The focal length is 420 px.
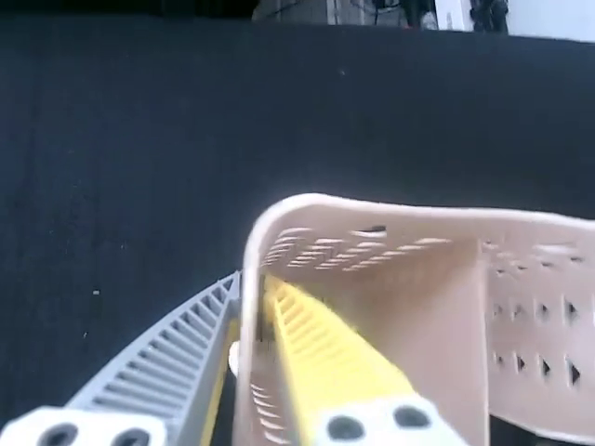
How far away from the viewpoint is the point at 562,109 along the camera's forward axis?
0.348 meters

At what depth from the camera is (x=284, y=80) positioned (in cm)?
33.3

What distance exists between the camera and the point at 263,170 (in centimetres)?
31.1

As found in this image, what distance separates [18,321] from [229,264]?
0.453 feet

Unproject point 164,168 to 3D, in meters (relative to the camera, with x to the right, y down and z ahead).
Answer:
(-0.088, -0.035, 0.305)

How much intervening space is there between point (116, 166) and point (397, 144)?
0.208 m

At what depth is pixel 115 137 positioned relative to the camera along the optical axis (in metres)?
0.309

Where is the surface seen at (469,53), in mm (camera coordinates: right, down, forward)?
(153, -137, 355)

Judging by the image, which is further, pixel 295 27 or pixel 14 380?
pixel 295 27

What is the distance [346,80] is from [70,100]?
21.0 centimetres

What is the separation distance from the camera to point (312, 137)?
32.1 centimetres

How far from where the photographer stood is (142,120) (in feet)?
1.031

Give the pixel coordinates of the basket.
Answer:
(418,280)

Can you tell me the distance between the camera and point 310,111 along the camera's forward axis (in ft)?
1.073

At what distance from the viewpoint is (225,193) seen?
305 mm

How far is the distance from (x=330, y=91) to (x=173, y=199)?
0.148 m
